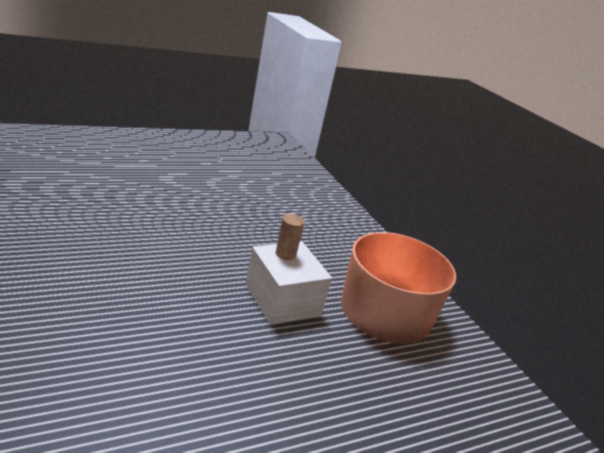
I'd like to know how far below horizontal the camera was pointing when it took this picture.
29 deg

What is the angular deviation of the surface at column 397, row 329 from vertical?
4 deg

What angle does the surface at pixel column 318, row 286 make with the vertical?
0 deg

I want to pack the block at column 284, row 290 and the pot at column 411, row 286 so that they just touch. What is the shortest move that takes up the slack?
2.6 centimetres

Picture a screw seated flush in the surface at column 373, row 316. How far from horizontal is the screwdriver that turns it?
4 deg

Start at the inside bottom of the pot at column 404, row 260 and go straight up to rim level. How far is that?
7.0 centimetres

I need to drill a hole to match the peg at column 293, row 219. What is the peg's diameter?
2.4 centimetres

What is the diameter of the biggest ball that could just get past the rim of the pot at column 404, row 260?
11.4 centimetres

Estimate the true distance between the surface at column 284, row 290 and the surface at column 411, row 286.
19.4 centimetres

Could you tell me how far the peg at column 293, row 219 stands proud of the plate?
4.5 centimetres

